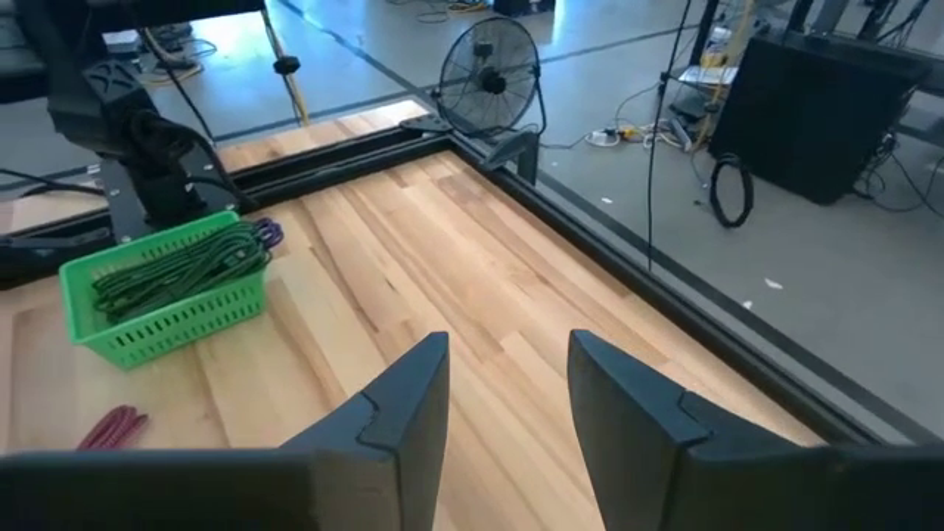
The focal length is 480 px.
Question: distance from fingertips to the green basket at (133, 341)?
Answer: About 0.400 m.

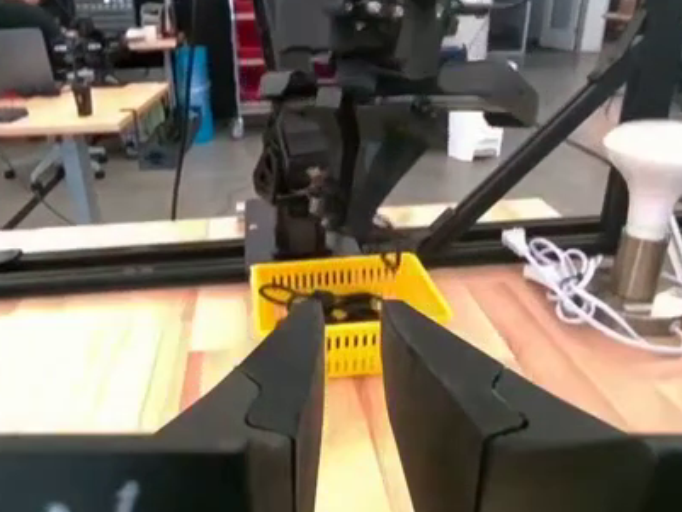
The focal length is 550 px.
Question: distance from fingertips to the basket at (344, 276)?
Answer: About 0.411 m.

